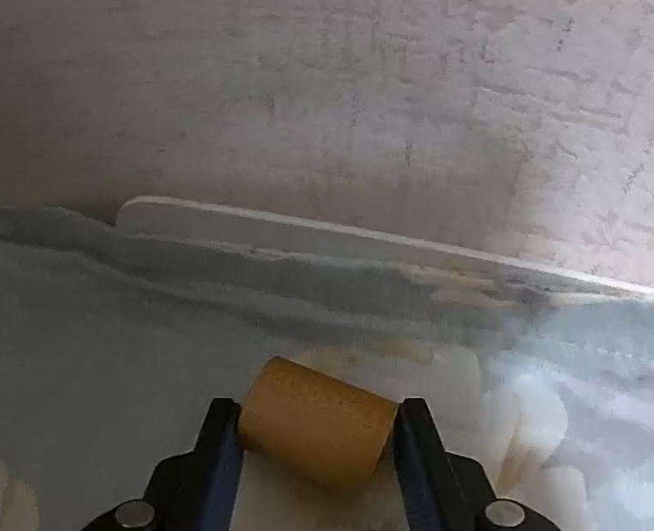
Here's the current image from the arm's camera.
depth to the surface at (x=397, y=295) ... 0.15 m
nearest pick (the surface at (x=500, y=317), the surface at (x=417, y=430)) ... The surface at (x=417, y=430)
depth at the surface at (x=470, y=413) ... 0.13 m
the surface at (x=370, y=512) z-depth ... 0.12 m
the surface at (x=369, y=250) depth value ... 0.14 m
